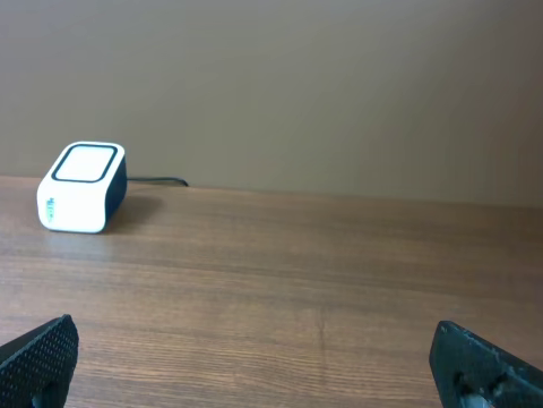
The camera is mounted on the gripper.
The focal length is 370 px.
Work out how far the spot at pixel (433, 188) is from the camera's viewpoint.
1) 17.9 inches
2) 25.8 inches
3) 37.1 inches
2
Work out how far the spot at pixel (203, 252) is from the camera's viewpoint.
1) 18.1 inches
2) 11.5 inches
1
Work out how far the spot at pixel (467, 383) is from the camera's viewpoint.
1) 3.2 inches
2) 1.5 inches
1
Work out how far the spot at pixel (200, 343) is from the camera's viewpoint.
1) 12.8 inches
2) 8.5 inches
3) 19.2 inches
1
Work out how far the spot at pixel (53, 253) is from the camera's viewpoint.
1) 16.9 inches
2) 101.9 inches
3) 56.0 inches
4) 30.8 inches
1
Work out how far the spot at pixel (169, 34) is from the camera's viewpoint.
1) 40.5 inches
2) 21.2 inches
2
